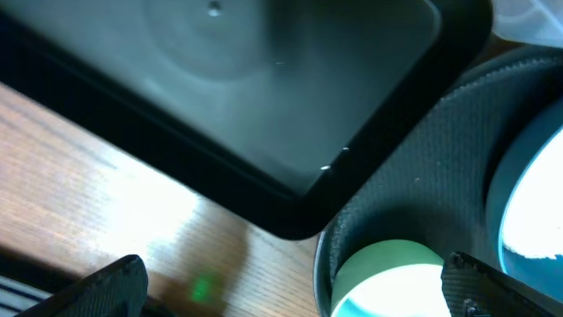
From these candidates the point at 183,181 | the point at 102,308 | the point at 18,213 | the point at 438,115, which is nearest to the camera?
the point at 102,308

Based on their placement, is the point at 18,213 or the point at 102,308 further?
the point at 18,213

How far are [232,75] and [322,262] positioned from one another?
16.2 centimetres

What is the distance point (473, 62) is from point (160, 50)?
7.38 inches

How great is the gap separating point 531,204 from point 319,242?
0.18 m

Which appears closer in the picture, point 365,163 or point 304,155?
point 365,163

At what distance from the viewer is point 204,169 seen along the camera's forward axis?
22.2 cm

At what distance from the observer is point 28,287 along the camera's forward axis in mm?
261

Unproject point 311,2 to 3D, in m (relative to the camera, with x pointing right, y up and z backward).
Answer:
(0.019, 0.096, -0.193)

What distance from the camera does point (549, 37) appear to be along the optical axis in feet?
0.66

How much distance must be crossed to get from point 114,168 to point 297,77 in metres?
0.15

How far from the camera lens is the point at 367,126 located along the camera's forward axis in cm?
22.3

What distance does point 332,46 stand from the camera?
203 millimetres

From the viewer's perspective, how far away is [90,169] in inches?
9.37

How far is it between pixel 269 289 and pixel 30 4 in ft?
0.89

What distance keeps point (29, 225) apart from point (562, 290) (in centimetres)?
43.8

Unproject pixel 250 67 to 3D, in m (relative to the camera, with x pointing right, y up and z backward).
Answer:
(-0.020, 0.060, -0.208)

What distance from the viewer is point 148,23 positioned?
19.7 cm

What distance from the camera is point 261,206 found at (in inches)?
9.06

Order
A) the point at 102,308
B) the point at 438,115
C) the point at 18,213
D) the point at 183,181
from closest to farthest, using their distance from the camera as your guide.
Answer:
1. the point at 102,308
2. the point at 183,181
3. the point at 438,115
4. the point at 18,213

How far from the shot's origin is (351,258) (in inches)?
10.40

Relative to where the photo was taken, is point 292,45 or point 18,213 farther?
point 18,213

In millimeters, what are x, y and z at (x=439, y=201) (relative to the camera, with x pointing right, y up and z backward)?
(128, -35, -248)
